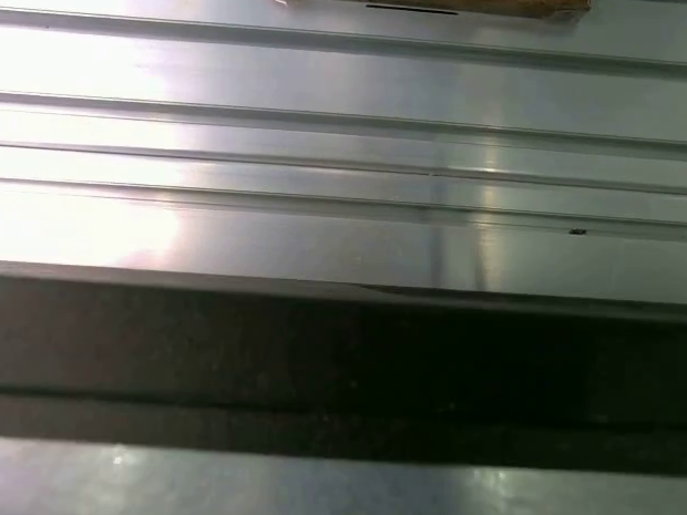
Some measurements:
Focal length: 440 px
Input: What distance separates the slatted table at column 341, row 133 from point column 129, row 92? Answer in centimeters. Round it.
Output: 10cm
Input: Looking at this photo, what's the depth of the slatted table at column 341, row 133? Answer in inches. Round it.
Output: 8in
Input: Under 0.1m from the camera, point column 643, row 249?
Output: no
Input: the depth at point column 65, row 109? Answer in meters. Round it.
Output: 0.21m
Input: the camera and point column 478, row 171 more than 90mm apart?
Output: yes
